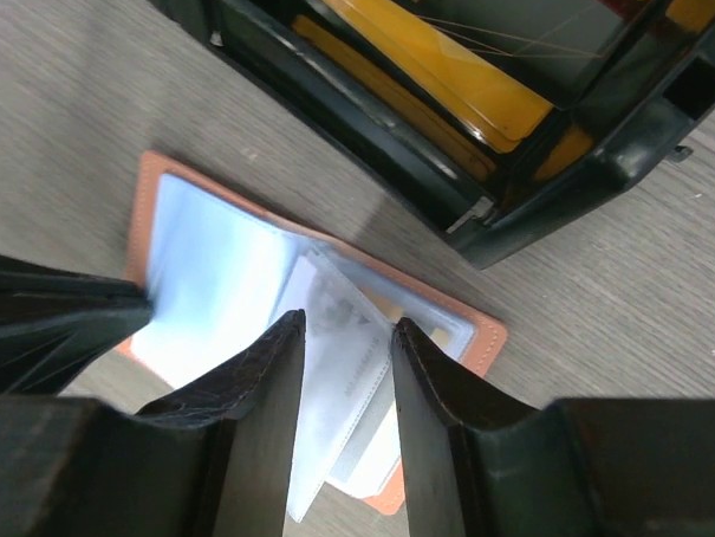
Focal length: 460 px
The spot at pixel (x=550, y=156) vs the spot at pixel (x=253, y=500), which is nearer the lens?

The spot at pixel (x=253, y=500).

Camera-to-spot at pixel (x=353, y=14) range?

Approximately 14.7 cm.

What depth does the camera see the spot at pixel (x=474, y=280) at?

Approximately 16.8 cm.

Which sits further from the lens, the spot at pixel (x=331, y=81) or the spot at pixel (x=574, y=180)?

The spot at pixel (x=331, y=81).

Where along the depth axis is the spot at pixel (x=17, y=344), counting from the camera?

Approximately 15.1 cm.

